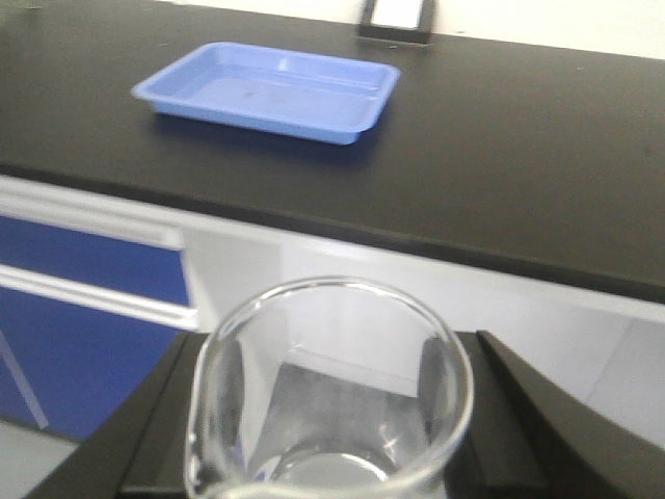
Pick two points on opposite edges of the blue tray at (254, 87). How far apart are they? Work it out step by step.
Physical size: about 33.3 cm
Edge pixels: (158, 72), (383, 107)
Size in pixels = sqrt((383 - 158)^2 + (107 - 72)^2) = 228 px
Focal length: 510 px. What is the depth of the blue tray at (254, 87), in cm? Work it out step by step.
Distance = focal length * physical size / size in pixels = 510 * 33.3 / 228 = 74.5 cm
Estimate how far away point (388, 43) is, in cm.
102.1
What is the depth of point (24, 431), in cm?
117.9
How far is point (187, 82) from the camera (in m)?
0.80
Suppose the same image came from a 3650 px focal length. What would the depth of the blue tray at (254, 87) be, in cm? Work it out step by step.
Distance = focal length * physical size / size in pixels = 3650 * 33.3 / 228 = 533.1 cm
